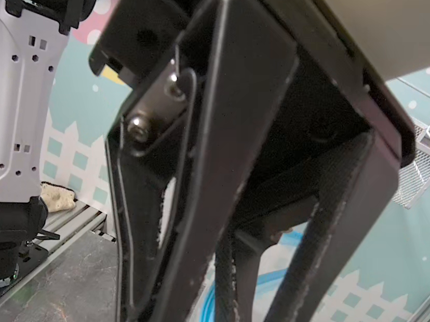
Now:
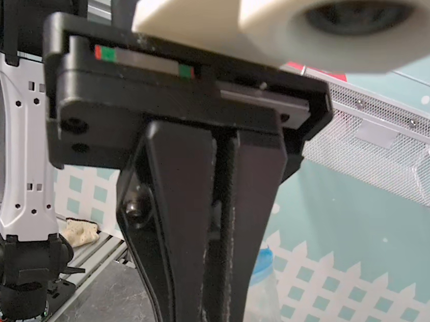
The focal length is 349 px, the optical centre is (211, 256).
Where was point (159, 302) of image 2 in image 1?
moved
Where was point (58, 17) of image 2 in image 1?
moved
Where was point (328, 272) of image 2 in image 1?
hidden
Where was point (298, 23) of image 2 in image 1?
moved
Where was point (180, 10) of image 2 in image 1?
out of view
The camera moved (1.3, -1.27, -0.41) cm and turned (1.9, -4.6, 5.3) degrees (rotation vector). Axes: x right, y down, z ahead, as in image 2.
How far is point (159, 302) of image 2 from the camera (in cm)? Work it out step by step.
Same point in image 1: it moved, so can't triangulate
Depth by eye ≈ 12.9 cm
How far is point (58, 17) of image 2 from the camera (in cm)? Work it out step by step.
Same point in image 1: it moved, so can't triangulate
Depth by eye ≈ 9.7 cm
